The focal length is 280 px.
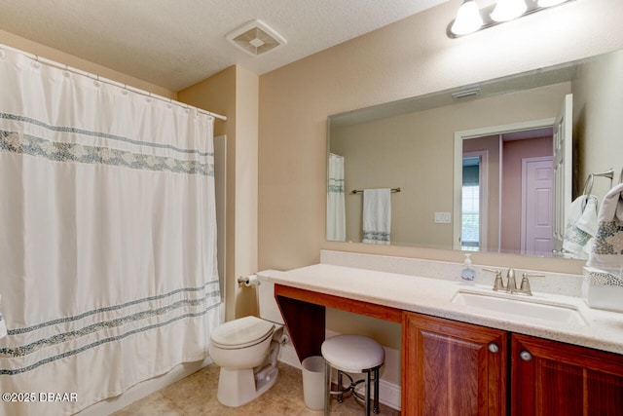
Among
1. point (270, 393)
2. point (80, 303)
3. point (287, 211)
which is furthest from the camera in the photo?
point (287, 211)

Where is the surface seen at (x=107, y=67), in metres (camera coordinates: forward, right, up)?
(2.32, -1.66, 1.14)

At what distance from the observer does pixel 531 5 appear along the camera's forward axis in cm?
135

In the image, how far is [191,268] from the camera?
2084 mm

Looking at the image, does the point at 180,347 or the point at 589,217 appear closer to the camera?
the point at 589,217

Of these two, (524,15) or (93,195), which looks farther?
(93,195)

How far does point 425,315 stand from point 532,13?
4.98ft

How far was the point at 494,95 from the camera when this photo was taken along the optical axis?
4.92ft

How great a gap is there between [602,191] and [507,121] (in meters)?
0.51

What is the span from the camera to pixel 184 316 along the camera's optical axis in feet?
6.68

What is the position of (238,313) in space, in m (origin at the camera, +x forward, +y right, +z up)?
(2.33, -0.60, -0.86)

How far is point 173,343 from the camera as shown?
1.97 meters

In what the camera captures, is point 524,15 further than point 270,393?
No

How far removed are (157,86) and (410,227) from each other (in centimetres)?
258

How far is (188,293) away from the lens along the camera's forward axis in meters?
2.07

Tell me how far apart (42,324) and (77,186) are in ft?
2.40

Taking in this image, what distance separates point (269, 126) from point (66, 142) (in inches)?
53.2

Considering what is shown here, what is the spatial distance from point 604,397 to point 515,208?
84 cm

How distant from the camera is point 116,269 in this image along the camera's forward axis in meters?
1.72

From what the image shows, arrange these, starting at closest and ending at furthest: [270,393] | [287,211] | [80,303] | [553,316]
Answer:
[553,316] → [80,303] → [270,393] → [287,211]

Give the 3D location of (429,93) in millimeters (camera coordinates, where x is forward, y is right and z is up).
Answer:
(1684, 701, 681)

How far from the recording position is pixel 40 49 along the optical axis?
200 cm

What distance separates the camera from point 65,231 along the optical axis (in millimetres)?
1562
